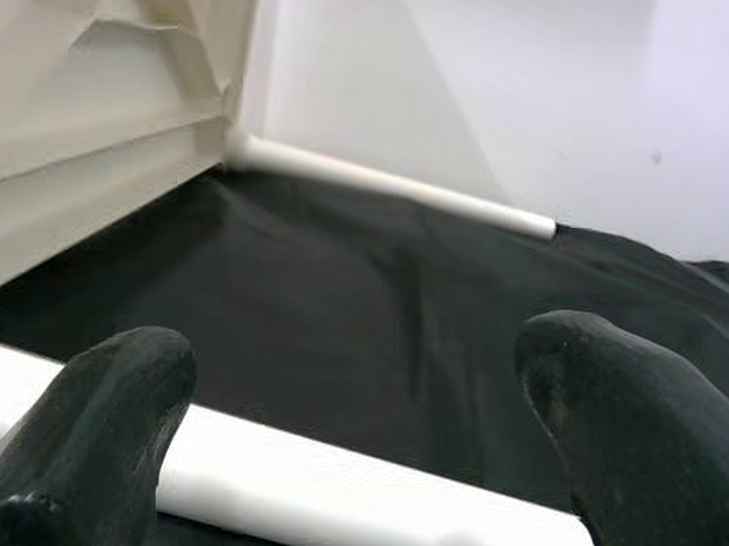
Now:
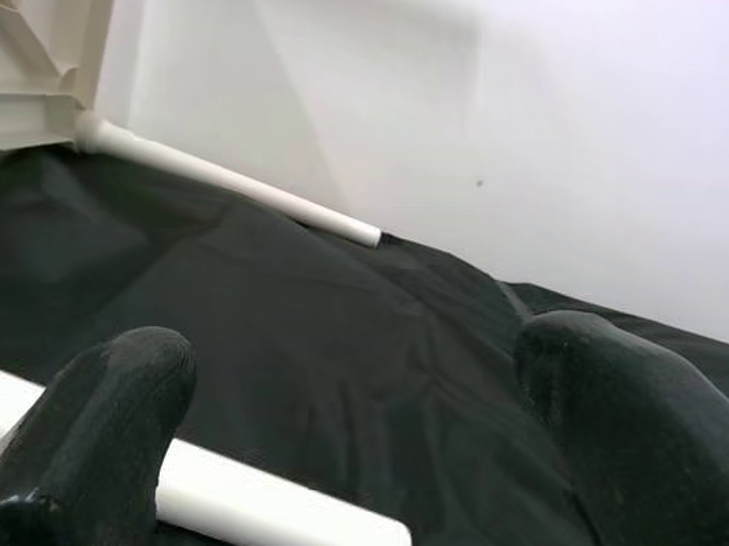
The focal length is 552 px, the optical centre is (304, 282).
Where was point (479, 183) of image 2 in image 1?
[656, 158]
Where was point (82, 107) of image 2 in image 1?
[231, 124]
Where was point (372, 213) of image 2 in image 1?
[536, 203]
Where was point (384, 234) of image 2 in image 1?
[558, 224]
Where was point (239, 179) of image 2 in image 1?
[399, 183]
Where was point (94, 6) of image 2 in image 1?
[244, 12]
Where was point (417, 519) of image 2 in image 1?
out of view
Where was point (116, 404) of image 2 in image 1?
on the gripper
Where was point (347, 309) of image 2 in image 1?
hidden
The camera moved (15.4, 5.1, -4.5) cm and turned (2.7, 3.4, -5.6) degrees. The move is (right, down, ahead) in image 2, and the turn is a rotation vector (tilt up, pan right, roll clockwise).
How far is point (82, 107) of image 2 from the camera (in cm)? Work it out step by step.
Match in image 1: (231, 124)
Lens distortion: small
With the camera's turn undone = (231, 124) rotated by (-2.7, -3.4, 5.6) degrees = (213, 143)
Shift in x = 213 - 82 = 131 px
Pixels from centre = 213 - 304 = -91 px
Depth = (focal length × move right - pixels from centre × move ahead) / shift = (552 × 15.4 - (-91) × (-4.5)) / 131 = (8500.8 - 409.5) / 131 = 8091.3 / 131 = 61.8 cm
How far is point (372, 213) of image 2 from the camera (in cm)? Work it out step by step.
Match in image 1: (536, 203)
Lens distortion: small
With the camera's turn undone = (536, 203) rotated by (-2.7, -3.4, 5.6) degrees = (503, 252)
Shift in x = 503 - 372 = 131 px
Pixels from centre = 503 - 304 = 199 px
Depth = (focal length × move right - pixels from centre × move ahead) / shift = (552 × 15.4 - 199 × (-4.5)) / 131 = (8500.8 - (-895.5)) / 131 = 9396.3 / 131 = 71.7 cm
